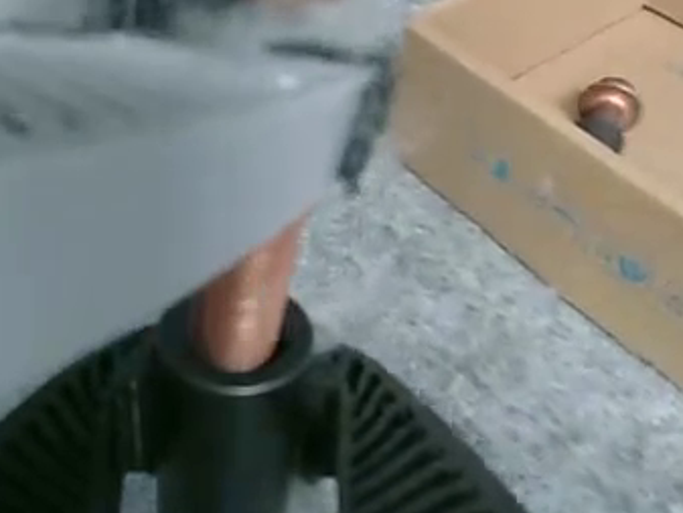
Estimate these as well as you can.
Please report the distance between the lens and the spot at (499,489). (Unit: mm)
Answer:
About 97 mm.
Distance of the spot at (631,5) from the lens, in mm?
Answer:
About 352 mm.
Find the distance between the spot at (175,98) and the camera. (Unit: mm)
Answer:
About 64 mm.
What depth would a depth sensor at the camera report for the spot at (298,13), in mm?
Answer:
About 76 mm.
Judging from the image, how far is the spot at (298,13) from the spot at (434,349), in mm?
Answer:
About 175 mm.
